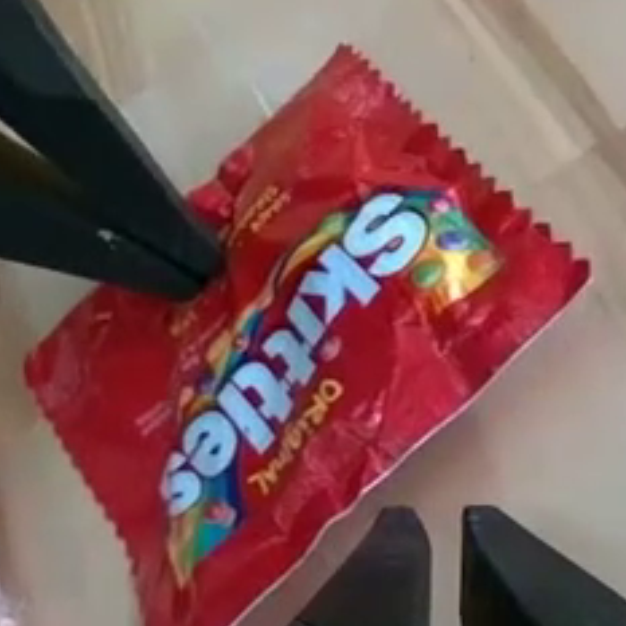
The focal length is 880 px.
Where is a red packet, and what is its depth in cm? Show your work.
Position in the image: (240, 401)
Edges: (110, 514), (469, 159)
Span in the image = √((469 - 110)² + (514 - 159)²) = 505 px
True span ≈ 8.1 cm
Depth = focal length · true span / span in the image = 880 · 8.1 / 505 = 14.1 cm
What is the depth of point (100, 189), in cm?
13.5
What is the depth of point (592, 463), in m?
0.118
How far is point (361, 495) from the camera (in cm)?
12.4
